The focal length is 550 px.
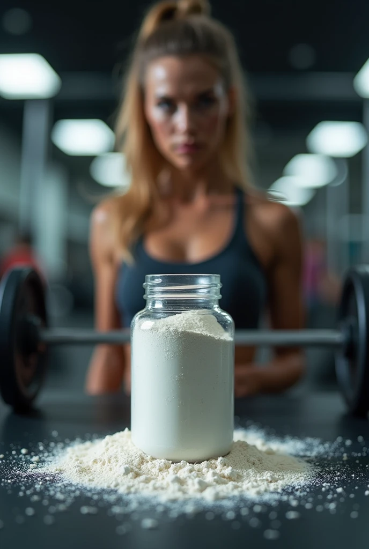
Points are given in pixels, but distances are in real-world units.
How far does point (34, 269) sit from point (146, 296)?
36cm

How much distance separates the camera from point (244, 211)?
1248 millimetres

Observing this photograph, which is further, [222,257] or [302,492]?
[222,257]

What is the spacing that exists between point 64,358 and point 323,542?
2107mm

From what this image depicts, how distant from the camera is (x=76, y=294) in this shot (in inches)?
171

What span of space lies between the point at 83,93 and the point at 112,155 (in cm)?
212

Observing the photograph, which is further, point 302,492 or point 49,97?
point 49,97

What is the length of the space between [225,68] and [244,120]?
0.19m

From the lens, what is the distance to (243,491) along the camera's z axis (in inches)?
20.3

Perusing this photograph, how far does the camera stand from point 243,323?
1213 millimetres

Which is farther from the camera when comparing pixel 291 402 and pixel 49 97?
pixel 49 97

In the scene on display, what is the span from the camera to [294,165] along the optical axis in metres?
7.12

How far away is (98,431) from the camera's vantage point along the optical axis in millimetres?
772

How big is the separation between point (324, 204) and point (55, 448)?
817 cm

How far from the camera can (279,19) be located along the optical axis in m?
3.08

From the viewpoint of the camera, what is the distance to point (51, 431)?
0.77 meters

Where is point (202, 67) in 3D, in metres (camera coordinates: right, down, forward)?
(0.04, -0.41, 1.07)

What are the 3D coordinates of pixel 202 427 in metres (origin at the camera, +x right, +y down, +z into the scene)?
(0.02, 0.16, 0.57)

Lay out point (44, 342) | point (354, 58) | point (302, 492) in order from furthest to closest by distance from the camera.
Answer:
point (354, 58), point (44, 342), point (302, 492)

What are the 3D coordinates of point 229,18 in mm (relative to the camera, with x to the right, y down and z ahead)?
(255, -1460, 3123)

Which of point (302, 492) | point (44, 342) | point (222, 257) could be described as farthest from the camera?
point (222, 257)

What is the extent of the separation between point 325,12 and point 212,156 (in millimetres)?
2199

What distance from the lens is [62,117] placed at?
14.4 feet
